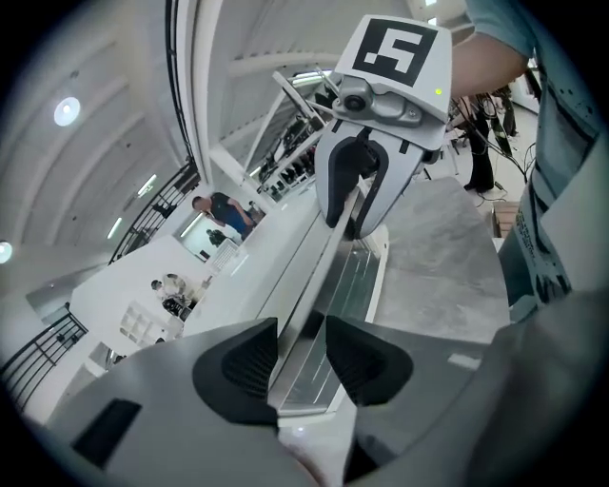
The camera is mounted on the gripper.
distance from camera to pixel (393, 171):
4.0 in
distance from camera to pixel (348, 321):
3.2 in
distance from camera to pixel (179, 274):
99.1 in
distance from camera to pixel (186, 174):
144.2 in
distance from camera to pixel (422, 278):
10.1 in
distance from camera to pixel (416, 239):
12.7 in
